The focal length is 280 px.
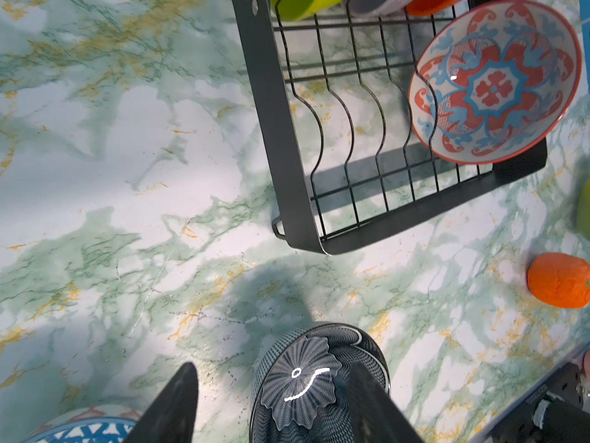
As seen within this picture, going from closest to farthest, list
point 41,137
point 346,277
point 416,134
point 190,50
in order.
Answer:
point 41,137
point 190,50
point 346,277
point 416,134

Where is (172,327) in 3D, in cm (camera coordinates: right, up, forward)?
(-9.5, -7.6, 20.9)

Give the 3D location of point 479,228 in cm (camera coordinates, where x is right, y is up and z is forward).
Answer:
(22.8, -0.8, 38.0)

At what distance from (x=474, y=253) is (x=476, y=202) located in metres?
0.059

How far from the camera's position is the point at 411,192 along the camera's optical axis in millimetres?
321

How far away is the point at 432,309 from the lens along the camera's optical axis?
342 mm

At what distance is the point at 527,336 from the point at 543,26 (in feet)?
1.234

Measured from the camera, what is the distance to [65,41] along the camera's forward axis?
173 millimetres

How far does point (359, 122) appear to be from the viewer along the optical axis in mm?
287

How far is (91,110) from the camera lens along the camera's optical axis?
181 mm

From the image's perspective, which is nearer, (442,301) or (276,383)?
(276,383)

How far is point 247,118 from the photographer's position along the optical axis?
235 mm

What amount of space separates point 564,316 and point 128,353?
608mm

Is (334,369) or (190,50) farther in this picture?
(334,369)

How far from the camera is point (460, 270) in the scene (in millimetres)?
364

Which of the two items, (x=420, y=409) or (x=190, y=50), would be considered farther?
(x=420, y=409)

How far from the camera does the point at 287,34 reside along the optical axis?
247mm

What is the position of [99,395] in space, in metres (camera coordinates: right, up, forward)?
(-0.137, -0.114, 0.186)

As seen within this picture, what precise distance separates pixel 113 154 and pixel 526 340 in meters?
0.550

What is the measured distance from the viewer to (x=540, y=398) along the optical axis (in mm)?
432

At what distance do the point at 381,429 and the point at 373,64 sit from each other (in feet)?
0.989

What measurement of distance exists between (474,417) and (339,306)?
25.4cm

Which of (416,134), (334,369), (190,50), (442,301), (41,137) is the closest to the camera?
(41,137)
